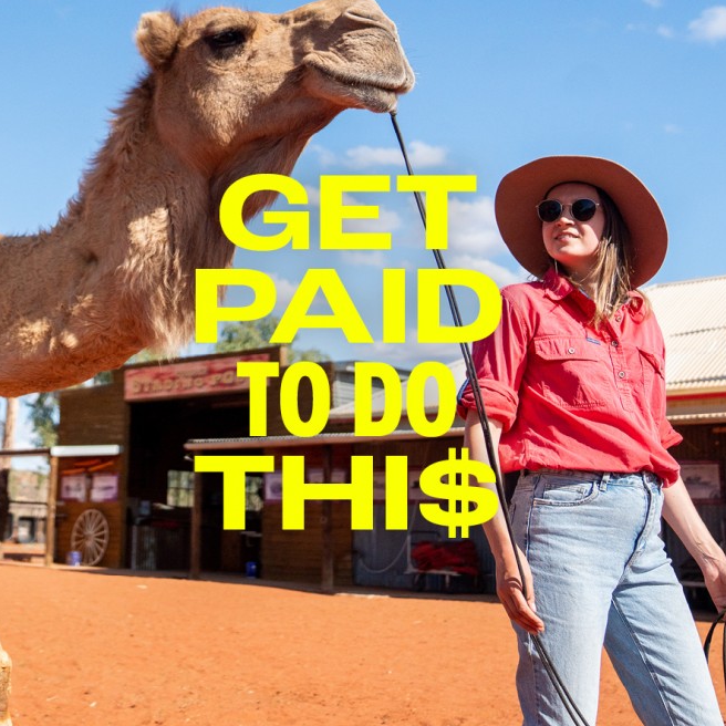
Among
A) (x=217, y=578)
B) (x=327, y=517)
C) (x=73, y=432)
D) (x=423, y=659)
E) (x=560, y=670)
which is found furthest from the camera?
(x=73, y=432)

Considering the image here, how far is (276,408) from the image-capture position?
889 inches

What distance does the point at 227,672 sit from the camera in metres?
9.31

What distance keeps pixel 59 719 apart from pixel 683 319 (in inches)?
662

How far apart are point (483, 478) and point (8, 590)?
1670cm

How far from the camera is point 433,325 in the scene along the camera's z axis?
295 cm

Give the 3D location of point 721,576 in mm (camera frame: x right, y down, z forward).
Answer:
(1055, 628, 2945)

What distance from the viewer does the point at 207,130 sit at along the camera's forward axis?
2930 mm

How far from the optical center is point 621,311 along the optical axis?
2925mm

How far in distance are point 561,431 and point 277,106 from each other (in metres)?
1.24

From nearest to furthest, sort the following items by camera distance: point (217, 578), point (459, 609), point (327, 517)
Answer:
point (459, 609) → point (327, 517) → point (217, 578)

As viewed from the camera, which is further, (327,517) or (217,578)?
(217,578)

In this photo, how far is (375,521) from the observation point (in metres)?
20.0

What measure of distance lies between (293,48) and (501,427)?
1279 mm

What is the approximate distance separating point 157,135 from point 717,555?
2.13 metres

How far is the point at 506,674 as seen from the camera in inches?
361

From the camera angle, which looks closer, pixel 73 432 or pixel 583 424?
pixel 583 424

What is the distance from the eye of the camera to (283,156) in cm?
293

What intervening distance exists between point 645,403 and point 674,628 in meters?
0.63

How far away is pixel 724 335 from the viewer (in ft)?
62.2

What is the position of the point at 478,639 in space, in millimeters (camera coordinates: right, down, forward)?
(1368, 3269, 11787)

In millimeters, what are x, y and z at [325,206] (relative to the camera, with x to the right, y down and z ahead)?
(-120, -504, 3186)
